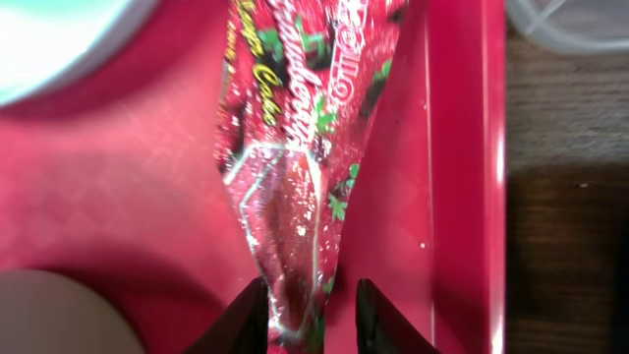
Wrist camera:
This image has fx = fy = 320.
gap fingertips the red foil wrapper - 6.8 cm
